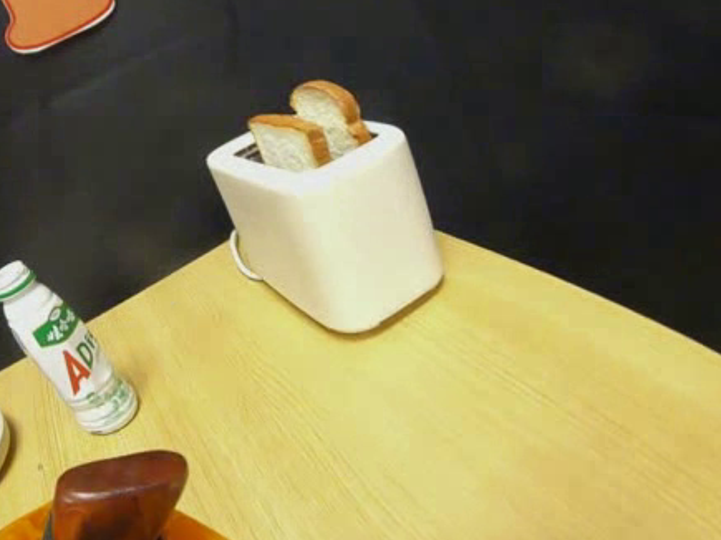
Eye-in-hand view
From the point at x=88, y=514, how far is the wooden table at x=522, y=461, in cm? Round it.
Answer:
28 cm
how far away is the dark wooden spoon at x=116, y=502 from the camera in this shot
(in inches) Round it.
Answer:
4 in
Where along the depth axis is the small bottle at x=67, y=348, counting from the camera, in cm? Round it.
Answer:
38 cm
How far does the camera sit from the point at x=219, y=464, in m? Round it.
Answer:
0.37 m
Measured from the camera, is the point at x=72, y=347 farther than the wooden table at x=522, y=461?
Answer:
yes
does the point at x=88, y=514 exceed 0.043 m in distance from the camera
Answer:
yes
